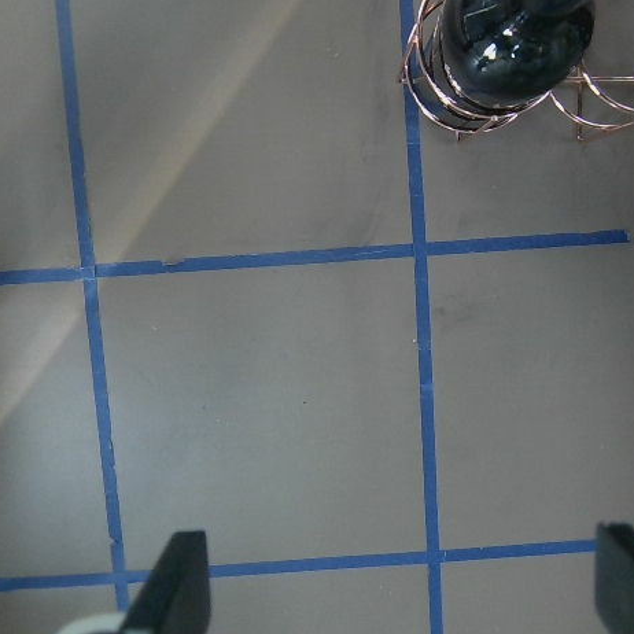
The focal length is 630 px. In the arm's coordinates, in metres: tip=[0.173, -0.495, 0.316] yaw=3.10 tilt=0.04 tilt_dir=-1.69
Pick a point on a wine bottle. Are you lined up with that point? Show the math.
Wine bottle: pixel (516, 32)
Going straight down, the gripper lands at: (367, 359)
Offset right in the image ≈ 0.064 m
Offset up in the image ≈ 0.171 m
Image right, in the arm's axes = (cos(yaw), sin(yaw)) = (cos(3.10), sin(3.10)) = (-0.999, 0.042)
Image up, in the arm's axes = (-sin(yaw), cos(yaw)) = (-0.042, -0.999)
Move = offset right · image right + offset up · image up = 0.064 · (-0.999, 0.042) + 0.171 · (-0.042, -0.999) = (-0.071, -0.168) m
Target = tip + move = (0.173, -0.495) + (-0.071, -0.168) = (0.102, -0.663) m
Distance to move = √((-0.071)² + (-0.168)²) = 0.182 m
Lined up (within 0.02 m)? 0.182 ≥ 0.02, so no
